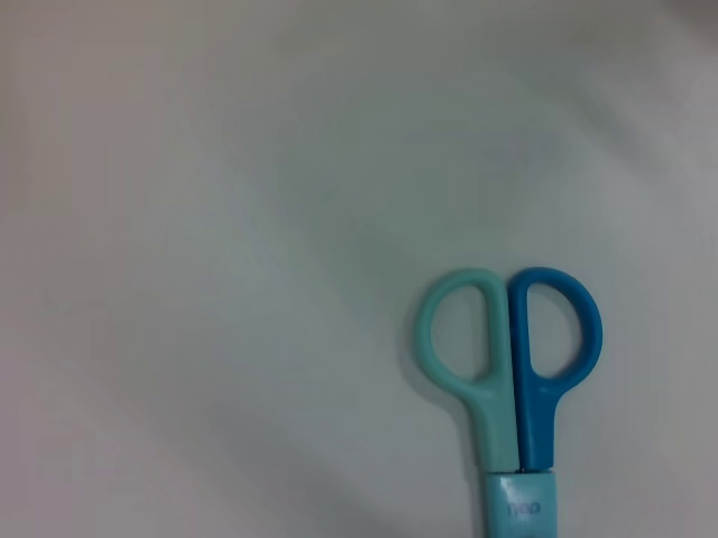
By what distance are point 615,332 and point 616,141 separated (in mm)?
57

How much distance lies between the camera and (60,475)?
174 millimetres

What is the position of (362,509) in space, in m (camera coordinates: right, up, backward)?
(0.003, -0.063, -0.183)

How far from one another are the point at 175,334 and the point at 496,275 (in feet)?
0.296

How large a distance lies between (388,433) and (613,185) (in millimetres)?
98

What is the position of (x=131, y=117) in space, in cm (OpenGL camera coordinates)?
(-5.9, 4.2, -18.6)

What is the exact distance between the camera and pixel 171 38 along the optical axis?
19.0 centimetres

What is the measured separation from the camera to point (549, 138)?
202 millimetres

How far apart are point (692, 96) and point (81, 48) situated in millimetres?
178

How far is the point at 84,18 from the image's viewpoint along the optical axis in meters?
0.188

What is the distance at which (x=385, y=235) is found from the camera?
19.2 centimetres

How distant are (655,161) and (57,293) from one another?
0.569ft

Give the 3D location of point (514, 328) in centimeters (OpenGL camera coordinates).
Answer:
(4.6, -1.6, -19.2)

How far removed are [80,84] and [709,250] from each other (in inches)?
7.29

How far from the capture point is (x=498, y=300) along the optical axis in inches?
7.55

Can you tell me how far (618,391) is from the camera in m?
0.196

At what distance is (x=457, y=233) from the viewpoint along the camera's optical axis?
0.195 meters

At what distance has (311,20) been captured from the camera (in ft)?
0.642
